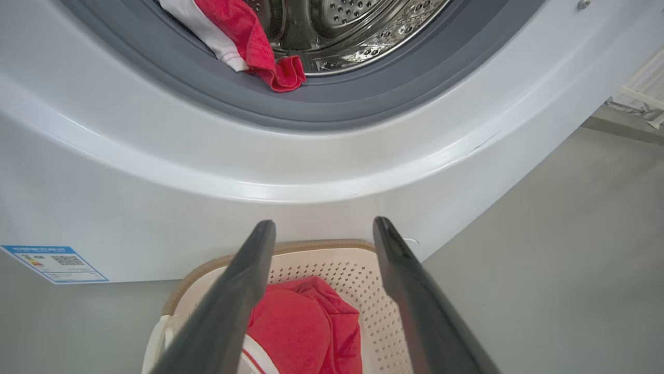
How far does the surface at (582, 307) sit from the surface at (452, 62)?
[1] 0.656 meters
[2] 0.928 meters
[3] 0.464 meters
1

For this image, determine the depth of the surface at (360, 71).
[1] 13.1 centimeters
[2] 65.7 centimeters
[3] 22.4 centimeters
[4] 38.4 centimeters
3

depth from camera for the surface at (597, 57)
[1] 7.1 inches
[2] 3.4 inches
1

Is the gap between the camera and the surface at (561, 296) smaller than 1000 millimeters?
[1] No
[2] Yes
2

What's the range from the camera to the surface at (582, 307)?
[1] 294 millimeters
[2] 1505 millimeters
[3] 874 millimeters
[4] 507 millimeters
4

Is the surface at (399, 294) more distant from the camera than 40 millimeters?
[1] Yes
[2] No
1

